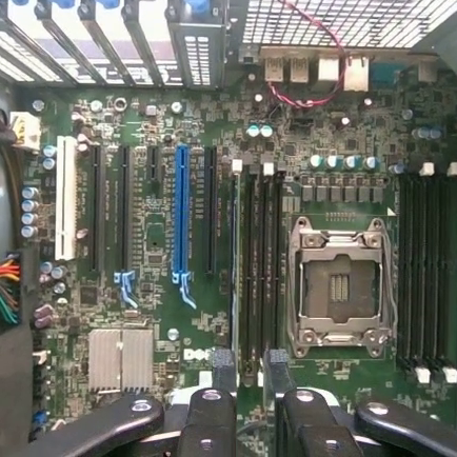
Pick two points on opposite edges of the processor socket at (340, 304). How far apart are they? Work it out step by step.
Real span ≈ 8.5 cm
Edges: (340, 231), (340, 345)
Apparent span = 345 - 231 = 114 px
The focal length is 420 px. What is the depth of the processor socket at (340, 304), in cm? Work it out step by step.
Depth = focal length · real span / apparent span = 420 · 8.5 / 114 = 31.3 cm
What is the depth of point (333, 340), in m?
0.30
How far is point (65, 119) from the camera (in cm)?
30.4
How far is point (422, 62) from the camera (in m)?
0.29
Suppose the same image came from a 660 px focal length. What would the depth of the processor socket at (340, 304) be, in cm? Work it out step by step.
Depth = focal length · real span / apparent span = 660 · 8.5 / 114 = 49.2 cm
